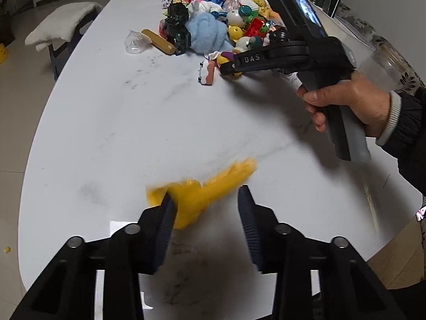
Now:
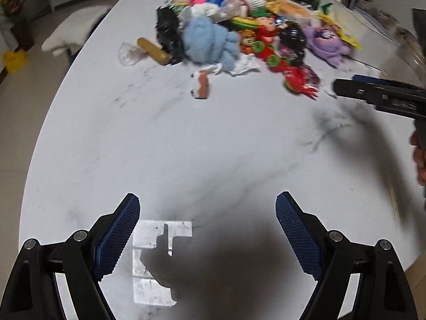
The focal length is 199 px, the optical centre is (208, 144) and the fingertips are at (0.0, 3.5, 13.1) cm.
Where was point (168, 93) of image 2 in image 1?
[176, 79]
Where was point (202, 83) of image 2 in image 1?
[209, 70]
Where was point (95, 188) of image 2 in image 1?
[111, 164]
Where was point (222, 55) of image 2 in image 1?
[223, 48]
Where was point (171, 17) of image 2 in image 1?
[183, 11]
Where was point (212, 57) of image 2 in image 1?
[214, 49]
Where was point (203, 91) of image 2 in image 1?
[210, 78]
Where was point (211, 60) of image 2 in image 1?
[213, 52]
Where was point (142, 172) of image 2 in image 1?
[156, 150]
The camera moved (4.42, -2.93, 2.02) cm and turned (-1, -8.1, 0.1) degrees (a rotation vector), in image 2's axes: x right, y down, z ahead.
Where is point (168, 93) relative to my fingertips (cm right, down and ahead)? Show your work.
Same point in image 1: (176, 79)
Lens distortion: small
Without the rotation = (176, 79) rotated by (1, 8.1, -0.1) degrees = (204, 76)
Parallax in x = 204 − 168 = 36 px
Pixels from centre = 204 − 208 = -4 px
Depth = (focal length × move right − pixels from centre × move ahead) / parallax = (199 × 4.42 − (-4) × 2.02) / 36 = (879.58 − (-8.08)) / 36 = 887.66 / 36 = 24.7 cm
Right of the camera ≈ -5.2 cm
Down from the camera ≈ -6.6 cm
Offset = (right, down, depth) − fingertips = (-5.2, -6.6, 24.7) − (0.0, 3.5, 13.1) = (-5.2, -10.1, 11.6) cm
Would the fingertips close on that exact spot? no
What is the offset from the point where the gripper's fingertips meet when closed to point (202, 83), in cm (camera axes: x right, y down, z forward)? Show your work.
Same point in image 1: (209, 70)
Lens distortion: small
Without the rotation = (209, 70) rotated by (1, 8.1, -0.1) degrees = (237, 65)
Parallax in x = 237 − 202 = 35 px
Pixels from centre = 237 − 208 = 29 px
Depth = (focal length × move right − pixels from centre × move ahead) / parallax = (199 × 4.42 − 29 × 2.02) / 35 = (879.58 − 58.58) / 35 = 821 / 35 = 23.5 cm
Right of the camera ≈ -0.8 cm
Down from the camera ≈ -7.5 cm
Offset = (right, down, depth) − fingertips = (-0.8, -7.5, 23.5) − (0.0, 3.5, 13.1) = (-0.8, -11.0, 10.4) cm
Would the fingertips close on that exact spot? no
